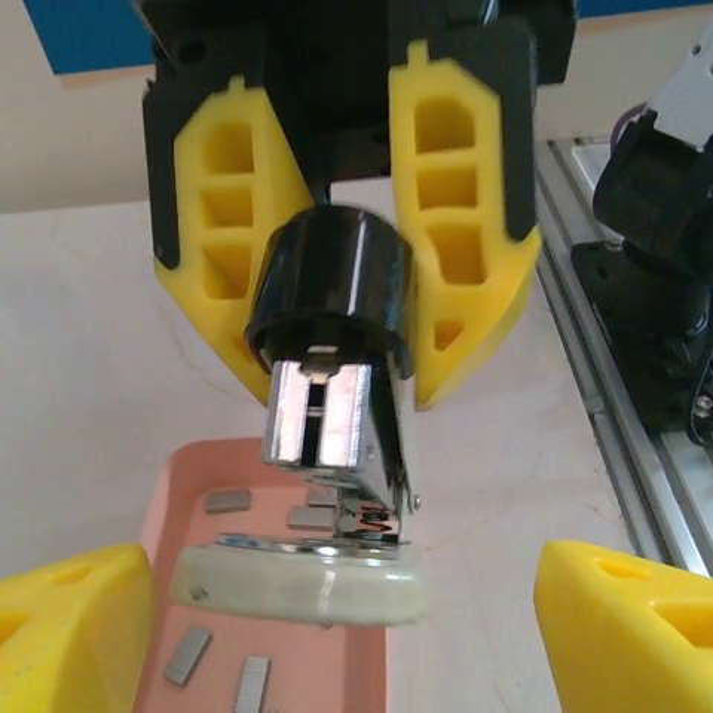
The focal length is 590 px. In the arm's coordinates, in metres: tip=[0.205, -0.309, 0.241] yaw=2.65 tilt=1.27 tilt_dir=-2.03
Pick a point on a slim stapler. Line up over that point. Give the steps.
Slim stapler: pixel (330, 446)
Going straight down, the gripper lands: below the picture
Gap right in the picture: about 0.002 m
Gap up in the picture: about 0.010 m
Picture right, in the arm's axes = (cos(yaw), sin(yaw)) = (cos(2.65), sin(2.65)) = (-0.882, 0.472)
Picture up, in the arm's axes = (-sin(yaw), cos(yaw)) = (-0.472, -0.882)
Move = gap right * picture right + gap up * picture up = 0.002 * (-0.882, 0.472) + 0.010 * (-0.472, -0.882) = (-0.006, -0.008) m
New position = tip + move = (0.205, -0.309) + (-0.006, -0.008) = (0.199, -0.317) m
Length of the move = sqrt((-0.006)^2 + (-0.008)^2) = 0.010 m
Lined up to begin with (within 0.02 m)? 0.010 < 0.02, so yes
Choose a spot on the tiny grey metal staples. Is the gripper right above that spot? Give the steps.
Tiny grey metal staples: pixel (187, 655)
Going straight down, the gripper lands: below the picture
Gap right in the picture: about -0.109 m
Gap up in the picture: about 0.069 m
Picture right, in the arm's axes = (cos(yaw), sin(yaw)) = (cos(2.65), sin(2.65)) = (-0.882, 0.472)
Picture up, in the arm's axes = (-sin(yaw), cos(yaw)) = (-0.472, -0.882)
Move = gap right * picture right + gap up * picture up = -0.109 * (-0.882, 0.472) + 0.069 * (-0.472, -0.882) = (0.064, -0.112) m
New position = tip + move = (0.205, -0.309) + (0.064, -0.112) = (0.269, -0.421) m
Length of the move = sqrt(0.064^2 + (-0.112)^2) = 0.129 m
Lined up (within 0.02 m)? 0.129 >= 0.02, so no
